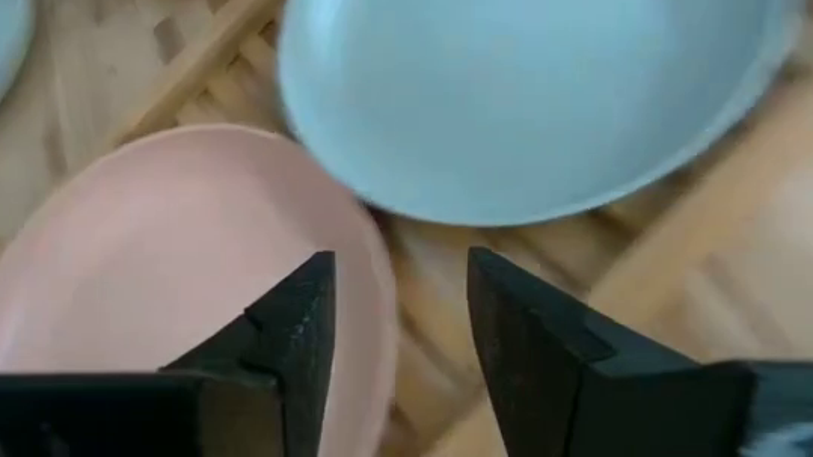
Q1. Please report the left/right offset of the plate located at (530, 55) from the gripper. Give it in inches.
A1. Estimate: 2.4 in right.

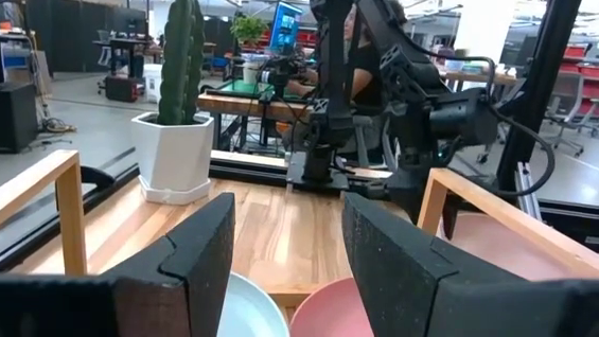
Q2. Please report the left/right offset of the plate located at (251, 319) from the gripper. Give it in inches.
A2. Estimate: 0.8 in left.

